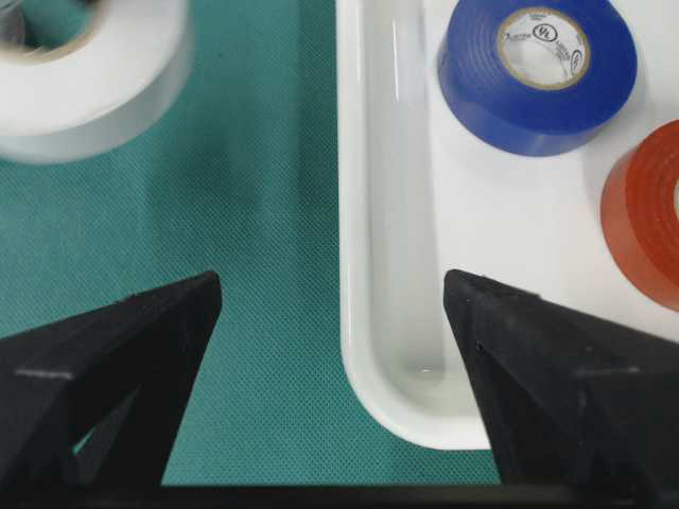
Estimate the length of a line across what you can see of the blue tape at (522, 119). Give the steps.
Actual size: about 7.4 cm
Edges: (439, 78), (634, 78)
Apparent size = 634 - 439 = 195 px
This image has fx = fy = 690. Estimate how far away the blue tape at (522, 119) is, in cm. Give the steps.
Depth = focal length * actual size / apparent size = 690 * 7.4 / 195 = 26.2 cm
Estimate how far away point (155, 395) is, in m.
0.128
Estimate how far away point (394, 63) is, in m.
0.277
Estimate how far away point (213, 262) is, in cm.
24.9
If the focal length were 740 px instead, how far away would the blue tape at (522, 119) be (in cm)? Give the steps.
Depth = focal length * actual size / apparent size = 740 * 7.4 / 195 = 28.1 cm
